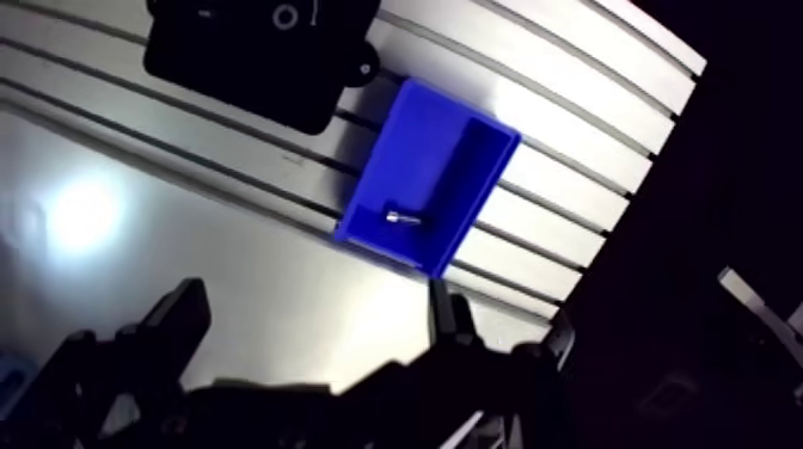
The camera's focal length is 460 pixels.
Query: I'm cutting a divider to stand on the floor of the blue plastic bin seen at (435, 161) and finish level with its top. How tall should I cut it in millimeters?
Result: 70
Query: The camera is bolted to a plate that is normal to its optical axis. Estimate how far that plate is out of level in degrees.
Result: 25
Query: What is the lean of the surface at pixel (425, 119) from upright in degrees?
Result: 89
